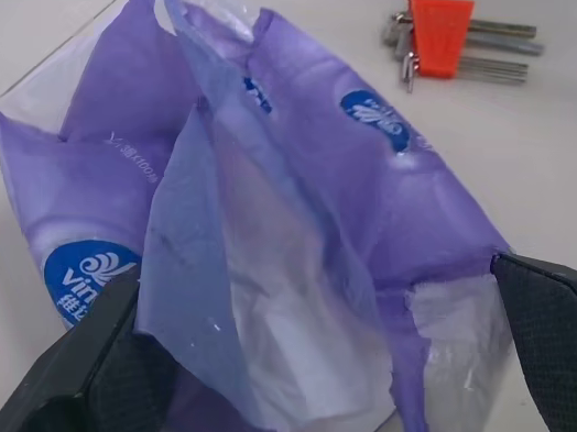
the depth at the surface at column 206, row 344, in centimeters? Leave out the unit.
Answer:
6.8
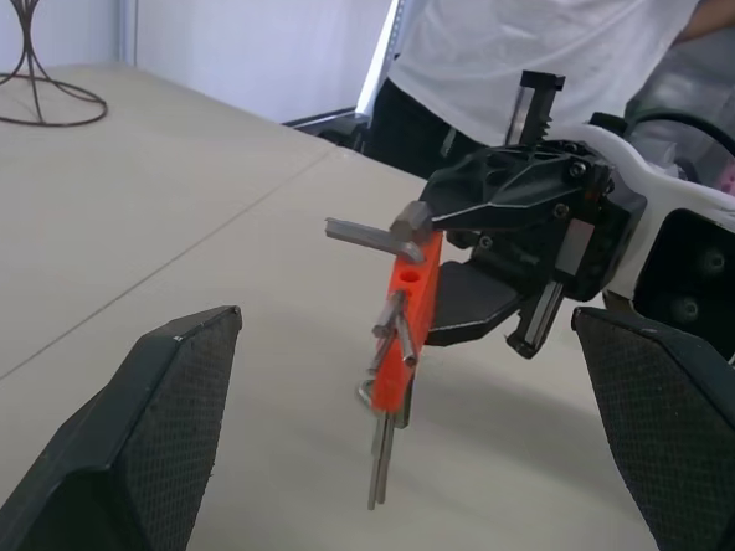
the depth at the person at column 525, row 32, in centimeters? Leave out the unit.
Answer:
79.4
